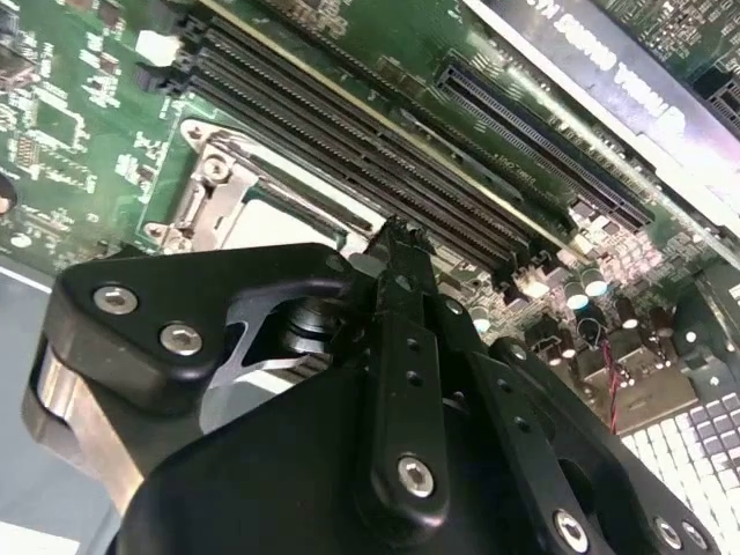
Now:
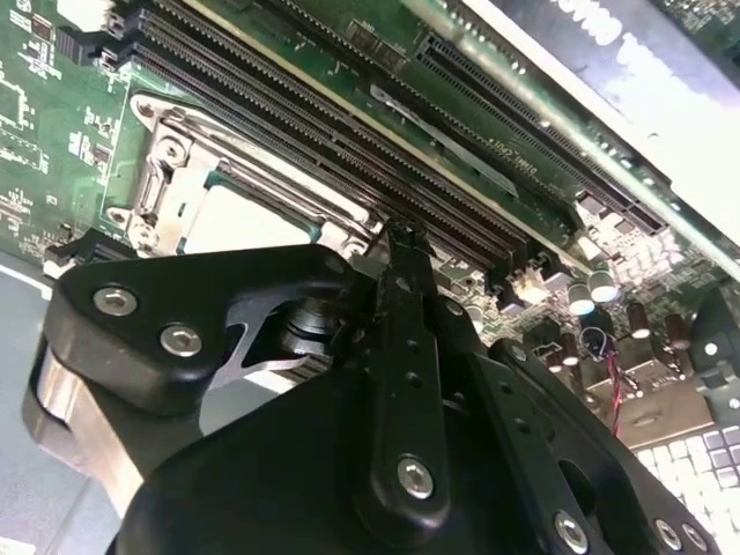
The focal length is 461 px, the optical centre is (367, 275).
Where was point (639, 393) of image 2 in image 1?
[631, 381]
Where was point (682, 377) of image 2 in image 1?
[668, 363]
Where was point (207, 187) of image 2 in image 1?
[245, 202]
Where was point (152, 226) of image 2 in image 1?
[188, 238]
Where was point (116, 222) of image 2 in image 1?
[152, 237]
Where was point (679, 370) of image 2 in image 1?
[664, 357]
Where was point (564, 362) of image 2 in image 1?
[563, 355]
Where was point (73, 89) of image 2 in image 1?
[128, 116]
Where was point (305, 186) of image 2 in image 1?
[333, 199]
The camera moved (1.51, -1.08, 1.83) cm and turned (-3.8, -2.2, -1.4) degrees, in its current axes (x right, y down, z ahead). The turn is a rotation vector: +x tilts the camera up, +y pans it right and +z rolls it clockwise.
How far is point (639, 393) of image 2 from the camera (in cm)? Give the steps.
In image 1: (631, 381)
Lens distortion: small
With the camera's turn undone = (631, 381) rotated by (3.8, 2.2, 1.4) degrees = (649, 358)
Parallax in y = 358 - 393 = -35 px
Pixels from centre = 358 - 275 = 83 px
Depth = (focal length * move down - pixels from centre * move ahead) / parallax = (461 * (-1.08) - 83 * 1.83) / (-35) = (-497.88 - 151.89) / (-35) = -649.77 / (-35) = 18.6 cm
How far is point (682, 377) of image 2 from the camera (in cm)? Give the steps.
In image 1: (668, 363)
Lens distortion: small
With the camera's turn undone = (668, 363) rotated by (3.8, 2.2, 1.4) degrees = (688, 341)
Parallax in y = 341 - 377 = -36 px
Pixels from centre = 341 - 275 = 66 px
Depth = (focal length * move down - pixels from centre * move ahead) / parallax = (461 * (-1.08) - 66 * 1.83) / (-36) = (-497.88 - 120.78) / (-36) = -618.66 / (-36) = 17.2 cm
